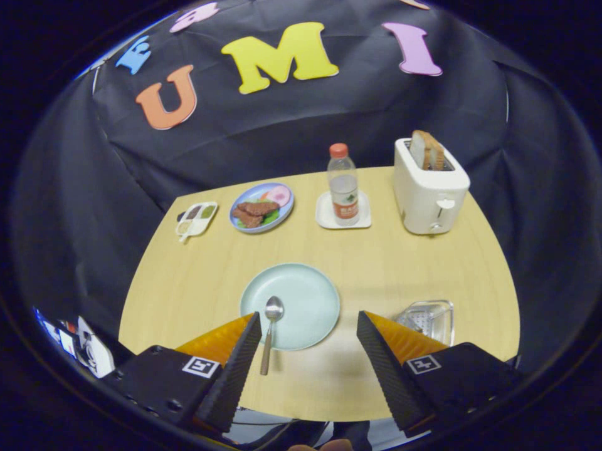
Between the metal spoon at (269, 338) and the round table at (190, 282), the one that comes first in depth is the metal spoon.
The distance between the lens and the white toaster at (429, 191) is 30.5 cm.
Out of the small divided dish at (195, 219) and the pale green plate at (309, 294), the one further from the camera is the small divided dish.
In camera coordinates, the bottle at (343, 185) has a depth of 37.4 cm.
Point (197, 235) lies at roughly 59.3 cm from the camera.
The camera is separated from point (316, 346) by 29.3 cm.
